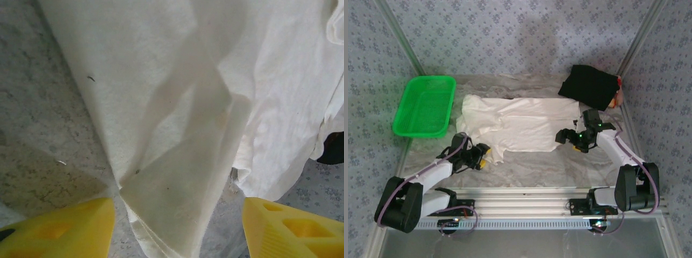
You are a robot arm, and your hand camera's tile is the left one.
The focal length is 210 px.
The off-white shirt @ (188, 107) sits 0.045 m from the gripper's fingertips.
